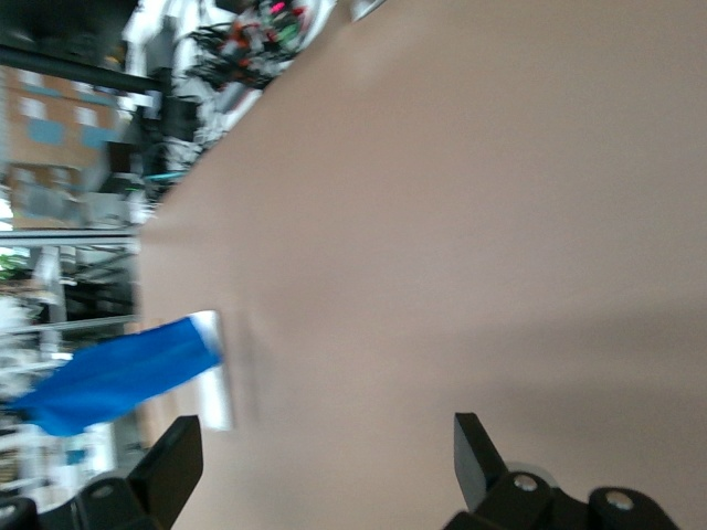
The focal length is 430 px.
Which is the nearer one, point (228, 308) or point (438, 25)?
point (438, 25)

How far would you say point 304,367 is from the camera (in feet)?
2.024

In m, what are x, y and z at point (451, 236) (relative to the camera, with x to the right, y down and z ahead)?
(0.090, -0.029, 0.406)

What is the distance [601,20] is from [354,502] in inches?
21.93

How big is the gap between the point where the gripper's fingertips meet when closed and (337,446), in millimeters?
434

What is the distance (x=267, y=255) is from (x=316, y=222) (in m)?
0.147

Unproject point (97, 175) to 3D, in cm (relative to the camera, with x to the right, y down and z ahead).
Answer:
(-72.8, -25.9, 119.4)

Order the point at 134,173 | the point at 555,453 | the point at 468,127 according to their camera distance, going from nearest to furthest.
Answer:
the point at 555,453
the point at 468,127
the point at 134,173

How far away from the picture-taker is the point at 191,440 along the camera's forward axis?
14.1 cm

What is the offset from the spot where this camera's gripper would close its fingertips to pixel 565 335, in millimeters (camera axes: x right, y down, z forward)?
(170, -8, 160)

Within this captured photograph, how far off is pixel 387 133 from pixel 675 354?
0.330 m

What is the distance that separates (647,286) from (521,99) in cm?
17.3

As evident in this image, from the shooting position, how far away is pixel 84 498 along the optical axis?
0.332 ft

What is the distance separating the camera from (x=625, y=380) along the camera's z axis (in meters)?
0.292

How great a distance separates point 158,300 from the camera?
3.909 ft

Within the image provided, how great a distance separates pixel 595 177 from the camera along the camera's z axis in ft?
0.993

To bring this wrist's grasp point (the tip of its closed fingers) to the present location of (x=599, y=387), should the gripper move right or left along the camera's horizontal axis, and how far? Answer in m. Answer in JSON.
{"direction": "right", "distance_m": 0.186}

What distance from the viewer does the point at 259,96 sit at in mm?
689

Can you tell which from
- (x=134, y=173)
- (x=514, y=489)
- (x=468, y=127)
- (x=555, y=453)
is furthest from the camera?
(x=134, y=173)

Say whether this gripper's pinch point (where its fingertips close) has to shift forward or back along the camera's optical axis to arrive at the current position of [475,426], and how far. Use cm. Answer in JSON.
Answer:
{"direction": "back", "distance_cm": 2.9}

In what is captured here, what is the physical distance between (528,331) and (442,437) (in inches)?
5.86

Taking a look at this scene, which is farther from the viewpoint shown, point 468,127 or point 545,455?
point 468,127

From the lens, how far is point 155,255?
1.204m

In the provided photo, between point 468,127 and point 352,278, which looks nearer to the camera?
point 468,127

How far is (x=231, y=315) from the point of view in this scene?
2.662 feet

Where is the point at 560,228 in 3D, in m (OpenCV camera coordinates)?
(0.155, -0.030, 0.324)

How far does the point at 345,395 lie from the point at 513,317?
0.869ft
